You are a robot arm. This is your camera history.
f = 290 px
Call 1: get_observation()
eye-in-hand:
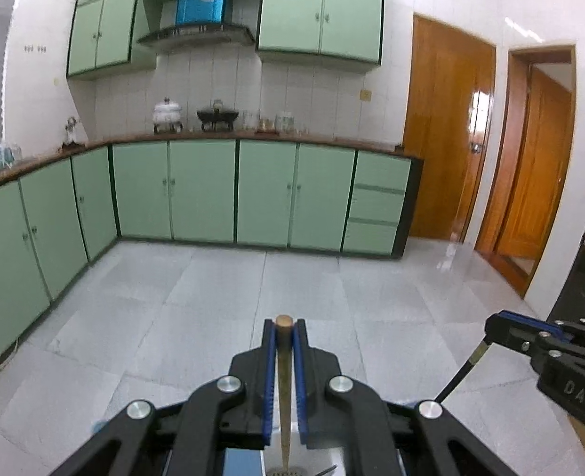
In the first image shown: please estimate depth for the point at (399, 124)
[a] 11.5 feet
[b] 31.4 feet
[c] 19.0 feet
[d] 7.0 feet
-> d
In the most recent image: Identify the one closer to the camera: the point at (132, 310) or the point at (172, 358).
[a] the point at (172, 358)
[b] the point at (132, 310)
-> a
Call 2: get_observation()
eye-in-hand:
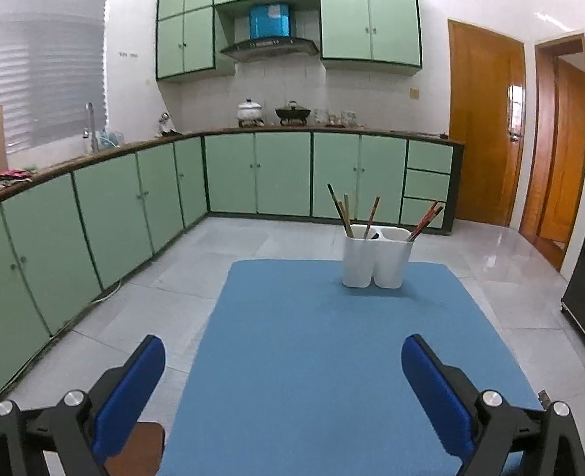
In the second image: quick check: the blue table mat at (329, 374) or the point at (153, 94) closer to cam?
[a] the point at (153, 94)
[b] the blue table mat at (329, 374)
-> b
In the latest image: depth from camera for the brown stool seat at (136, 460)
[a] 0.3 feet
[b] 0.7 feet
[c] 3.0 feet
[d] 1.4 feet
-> d
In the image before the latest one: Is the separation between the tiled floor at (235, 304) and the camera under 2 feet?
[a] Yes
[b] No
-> b
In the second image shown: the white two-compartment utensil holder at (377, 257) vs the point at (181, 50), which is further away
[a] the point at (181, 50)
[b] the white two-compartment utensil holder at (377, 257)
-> a
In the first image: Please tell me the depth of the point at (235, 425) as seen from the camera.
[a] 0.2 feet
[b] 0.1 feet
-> a
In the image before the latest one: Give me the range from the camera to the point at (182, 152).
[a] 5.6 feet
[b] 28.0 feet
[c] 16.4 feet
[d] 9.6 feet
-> a
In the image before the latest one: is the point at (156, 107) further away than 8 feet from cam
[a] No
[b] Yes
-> a
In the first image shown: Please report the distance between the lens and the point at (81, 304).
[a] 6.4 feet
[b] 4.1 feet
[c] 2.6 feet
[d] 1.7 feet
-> b
